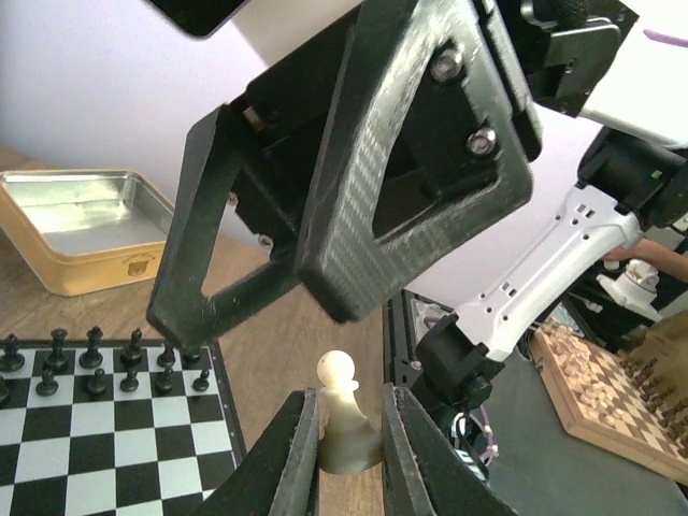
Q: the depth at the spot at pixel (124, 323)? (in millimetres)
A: Around 472 mm.
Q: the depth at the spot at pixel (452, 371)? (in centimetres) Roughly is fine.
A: Its depth is about 45 cm.
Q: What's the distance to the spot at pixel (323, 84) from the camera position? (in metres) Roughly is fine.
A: Close to 0.13 m.
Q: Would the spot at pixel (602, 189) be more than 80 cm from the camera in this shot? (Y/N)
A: N.
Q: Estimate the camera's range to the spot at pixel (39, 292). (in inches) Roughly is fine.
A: Close to 18 in.
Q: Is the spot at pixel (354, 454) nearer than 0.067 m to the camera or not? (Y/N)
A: N.
